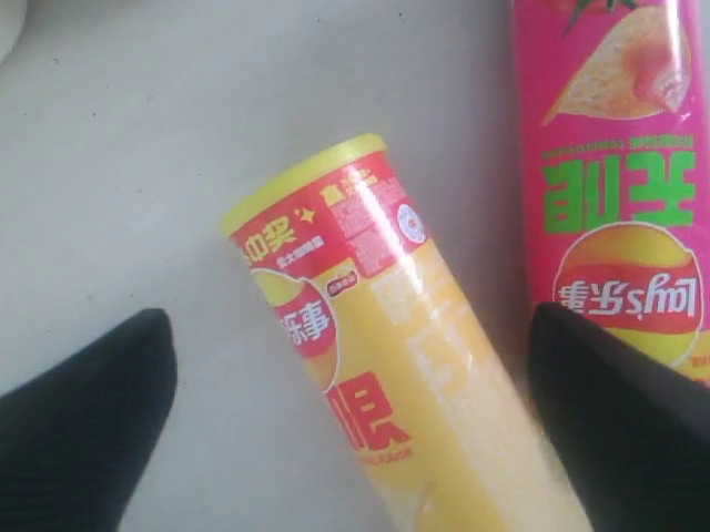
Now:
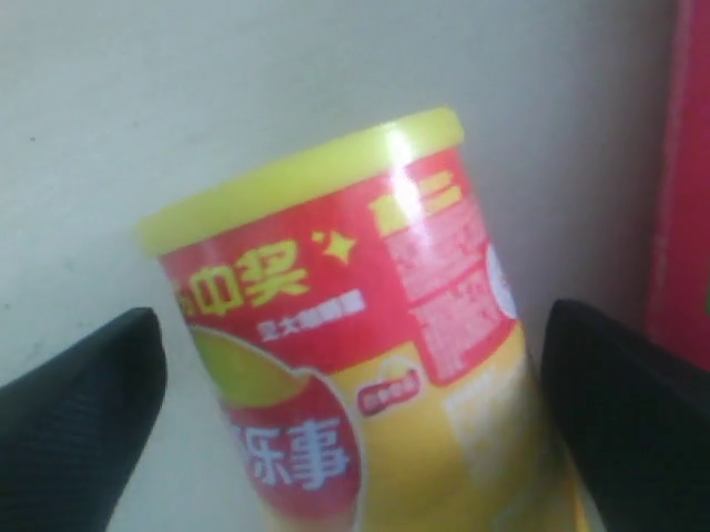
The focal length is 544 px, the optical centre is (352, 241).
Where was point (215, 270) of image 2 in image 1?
[254, 237]
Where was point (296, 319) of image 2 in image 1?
[293, 254]
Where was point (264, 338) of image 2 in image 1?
[281, 266]
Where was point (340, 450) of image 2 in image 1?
[323, 316]
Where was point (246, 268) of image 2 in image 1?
[267, 233]
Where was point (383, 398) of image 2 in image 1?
[339, 286]
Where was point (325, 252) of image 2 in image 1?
[301, 219]
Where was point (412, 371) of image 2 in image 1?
[352, 272]
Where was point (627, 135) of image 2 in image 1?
[494, 151]
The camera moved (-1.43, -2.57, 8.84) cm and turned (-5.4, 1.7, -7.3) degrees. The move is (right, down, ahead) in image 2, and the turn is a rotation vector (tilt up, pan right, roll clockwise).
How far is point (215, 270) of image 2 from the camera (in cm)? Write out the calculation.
Same point in image 1: (254, 237)
Lens distortion: small
Without the rotation = (254, 237) rotated by (5.4, -1.7, 7.3) degrees = (241, 172)
Disparity in y = 172 − 270 = -98 px
Pixels from centre = 172 − 241 = -69 px
Depth = (focal length × move down − pixels from centre × move ahead) / disparity = (544 × (-2.57) − (-69) × 8.84) / (-98) = (-1398.08 − (-609.96)) / (-98) = -788.12 / (-98) = 8.0 cm
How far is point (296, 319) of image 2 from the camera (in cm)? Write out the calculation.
Same point in image 1: (293, 254)
Lens distortion: small
Without the rotation = (293, 254) rotated by (5.4, -1.7, 7.3) degrees = (279, 194)
Disparity in y = 194 − 319 = -125 px
Pixels from centre = 194 − 241 = -47 px
Depth = (focal length × move down − pixels from centre × move ahead) / disparity = (544 × (-2.57) − (-47) × 8.84) / (-125) = (-1398.08 − (-415.48)) / (-125) = -982.6 / (-125) = 7.9 cm
